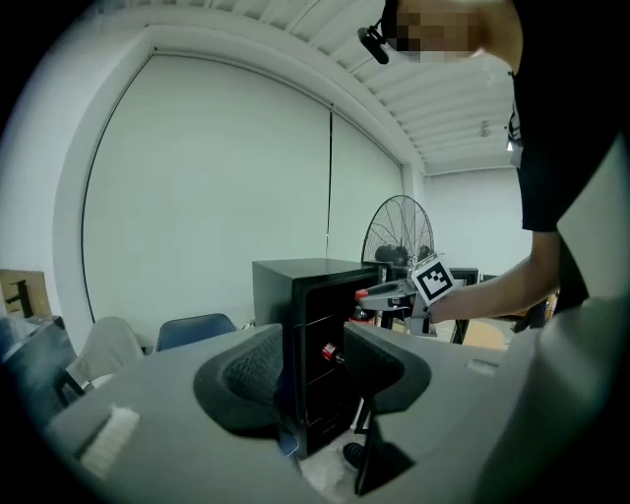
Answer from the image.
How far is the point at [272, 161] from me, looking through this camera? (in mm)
Maybe 916 mm.
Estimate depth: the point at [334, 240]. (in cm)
Maybe 133.2 cm.
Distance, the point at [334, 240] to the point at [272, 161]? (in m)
My estimate is 0.816 m.
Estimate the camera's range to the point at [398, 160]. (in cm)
It's about 211.2 cm away.
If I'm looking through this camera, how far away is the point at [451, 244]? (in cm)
It's roughly 237.3 cm from the lens.
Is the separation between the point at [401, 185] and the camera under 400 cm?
yes
